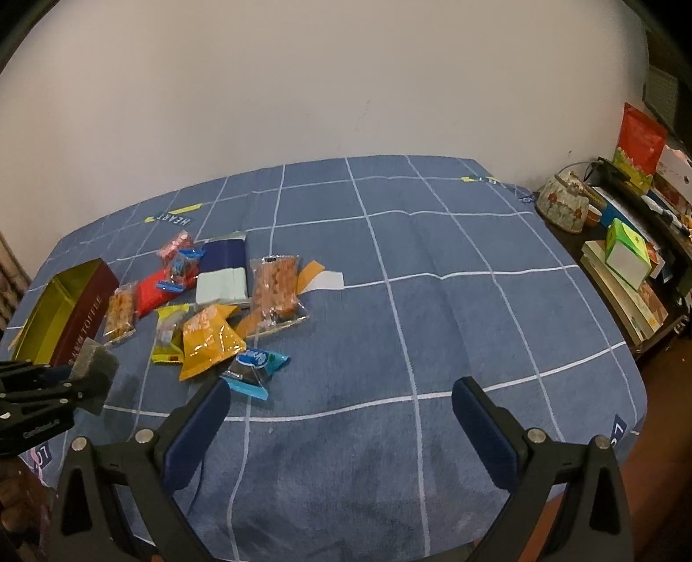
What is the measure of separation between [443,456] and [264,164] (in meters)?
0.566

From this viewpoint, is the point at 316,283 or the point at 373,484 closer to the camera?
the point at 373,484

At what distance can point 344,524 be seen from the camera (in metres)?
0.118

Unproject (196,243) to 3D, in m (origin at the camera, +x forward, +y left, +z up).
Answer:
(0.347, 0.215, 0.057)

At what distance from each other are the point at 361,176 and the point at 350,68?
224 mm

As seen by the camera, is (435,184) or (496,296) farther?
(435,184)

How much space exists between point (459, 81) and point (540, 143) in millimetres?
279

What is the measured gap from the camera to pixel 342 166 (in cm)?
49.0

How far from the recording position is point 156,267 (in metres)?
0.317

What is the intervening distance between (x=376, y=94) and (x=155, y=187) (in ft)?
1.720

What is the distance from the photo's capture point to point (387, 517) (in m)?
0.120

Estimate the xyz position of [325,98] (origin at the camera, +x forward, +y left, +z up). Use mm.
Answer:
(433, 36, 350)

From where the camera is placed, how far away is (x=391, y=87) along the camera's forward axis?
0.424 meters

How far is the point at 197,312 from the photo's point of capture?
0.773ft

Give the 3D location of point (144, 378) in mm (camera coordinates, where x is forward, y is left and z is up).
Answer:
(196, 195, -91)

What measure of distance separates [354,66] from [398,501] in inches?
23.70

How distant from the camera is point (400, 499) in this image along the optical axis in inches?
5.07

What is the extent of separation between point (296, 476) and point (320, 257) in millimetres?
221

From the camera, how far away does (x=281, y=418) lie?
6.90 inches

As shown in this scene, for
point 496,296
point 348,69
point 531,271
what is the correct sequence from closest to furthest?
point 496,296 → point 531,271 → point 348,69

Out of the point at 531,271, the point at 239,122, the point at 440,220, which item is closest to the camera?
the point at 531,271

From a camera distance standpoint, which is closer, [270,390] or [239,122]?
[270,390]

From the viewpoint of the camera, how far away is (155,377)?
19.8cm
